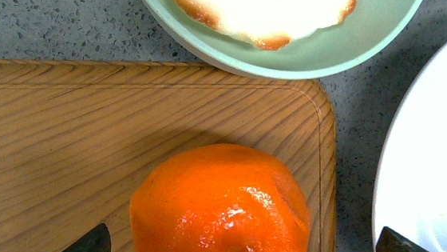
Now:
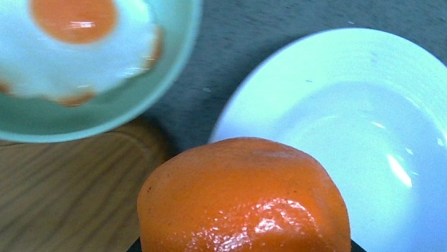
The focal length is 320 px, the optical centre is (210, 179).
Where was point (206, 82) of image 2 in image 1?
hidden
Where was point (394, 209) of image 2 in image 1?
out of view
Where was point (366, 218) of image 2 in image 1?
out of view
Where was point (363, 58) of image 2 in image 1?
out of view
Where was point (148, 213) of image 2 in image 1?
moved
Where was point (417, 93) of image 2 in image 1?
out of view
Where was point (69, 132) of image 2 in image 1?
[295, 69]
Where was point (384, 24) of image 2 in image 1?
out of view
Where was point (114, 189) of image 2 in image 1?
[283, 144]
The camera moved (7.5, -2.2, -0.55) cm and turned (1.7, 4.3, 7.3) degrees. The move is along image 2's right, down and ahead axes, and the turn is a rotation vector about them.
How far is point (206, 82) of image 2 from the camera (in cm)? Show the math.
In image 1: hidden, so can't triangulate
Estimated depth: about 20.0 cm
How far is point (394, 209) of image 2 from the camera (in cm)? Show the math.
In image 1: out of view, so can't triangulate
Estimated depth: about 22.8 cm
